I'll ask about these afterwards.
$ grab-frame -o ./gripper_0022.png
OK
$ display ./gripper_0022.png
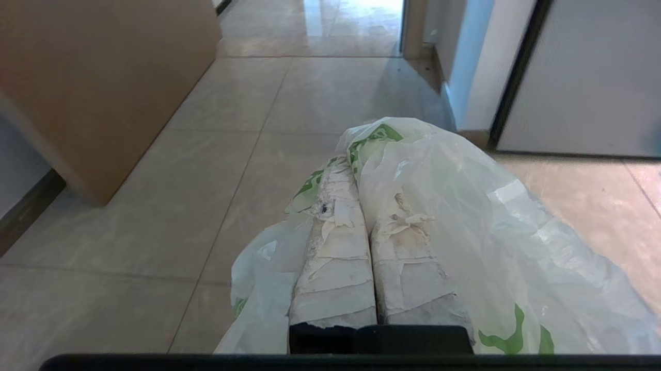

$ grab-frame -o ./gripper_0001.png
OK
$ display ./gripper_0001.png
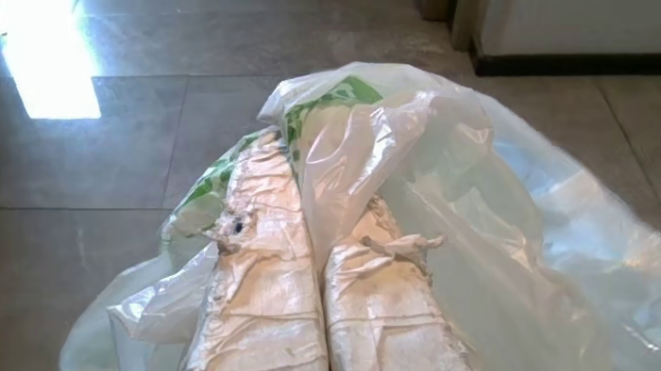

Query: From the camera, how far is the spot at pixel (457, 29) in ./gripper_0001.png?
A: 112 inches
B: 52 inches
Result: B: 52 inches
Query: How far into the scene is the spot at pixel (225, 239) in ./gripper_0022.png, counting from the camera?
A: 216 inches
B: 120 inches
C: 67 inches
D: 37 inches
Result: D: 37 inches
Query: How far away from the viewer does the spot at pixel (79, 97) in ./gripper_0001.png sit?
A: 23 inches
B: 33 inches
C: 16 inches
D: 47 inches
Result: D: 47 inches
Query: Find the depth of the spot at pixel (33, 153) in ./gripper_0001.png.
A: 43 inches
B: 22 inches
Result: A: 43 inches
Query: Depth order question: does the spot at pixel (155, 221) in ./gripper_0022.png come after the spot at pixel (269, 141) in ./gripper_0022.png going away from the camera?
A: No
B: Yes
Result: A: No
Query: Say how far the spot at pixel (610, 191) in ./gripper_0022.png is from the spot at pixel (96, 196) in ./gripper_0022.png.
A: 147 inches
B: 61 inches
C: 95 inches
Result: B: 61 inches
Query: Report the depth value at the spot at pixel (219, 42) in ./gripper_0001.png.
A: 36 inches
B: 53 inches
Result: B: 53 inches
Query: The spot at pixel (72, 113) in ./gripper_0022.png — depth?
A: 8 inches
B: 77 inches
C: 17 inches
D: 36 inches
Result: D: 36 inches
